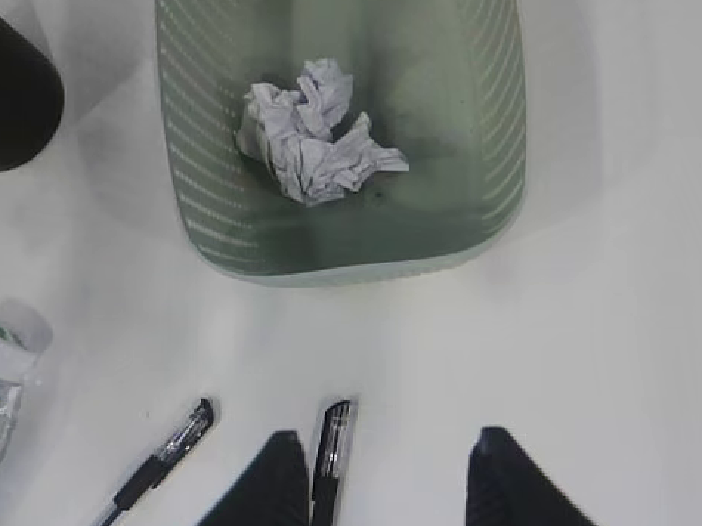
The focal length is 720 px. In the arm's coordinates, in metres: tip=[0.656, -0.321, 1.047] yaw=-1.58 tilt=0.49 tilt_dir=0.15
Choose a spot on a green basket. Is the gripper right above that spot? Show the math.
Green basket: at (430, 46)
Where the gripper would land: (417, 374)
Error right in the picture ≈ 0.009 m
Error up in the picture ≈ 0.177 m
Picture right, in the arm's axes = (cos(yaw), sin(yaw)) = (cos(-1.58), sin(-1.58)) = (-0.009, -1.000)
Picture up, in the arm's axes = (-sin(yaw), cos(yaw)) = (1.000, -0.009)
Move = error right × picture right + error up × picture up = 0.009 × (-0.009, -1.000) + 0.177 × (1.000, -0.009) = (0.177, -0.011) m
New position = tip + move = (0.656, -0.321) + (0.177, -0.011) = (0.833, -0.332) m
Length of the move = √(0.177² + (-0.011)²) = 0.177 m
Lined up (within 0.02 m)? 0.177 ≥ 0.02, so no
